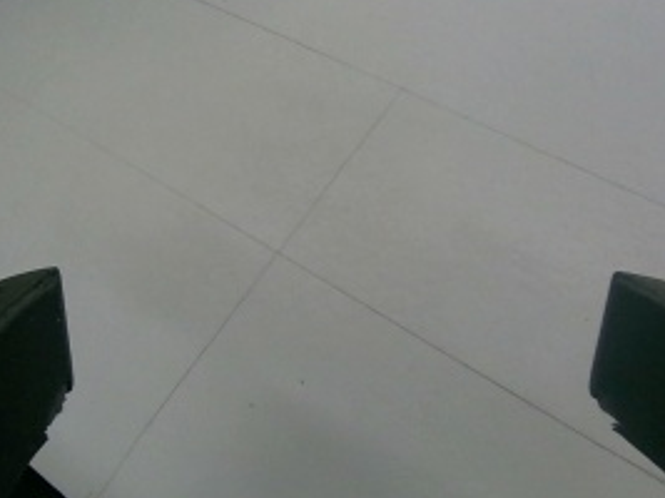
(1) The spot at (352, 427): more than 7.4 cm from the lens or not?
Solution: Yes
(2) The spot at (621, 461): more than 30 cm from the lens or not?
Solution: No
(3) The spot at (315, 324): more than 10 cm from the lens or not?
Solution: Yes
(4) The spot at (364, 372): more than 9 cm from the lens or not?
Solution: Yes
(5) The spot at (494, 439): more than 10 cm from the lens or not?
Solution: Yes
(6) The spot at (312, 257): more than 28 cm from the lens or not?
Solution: No
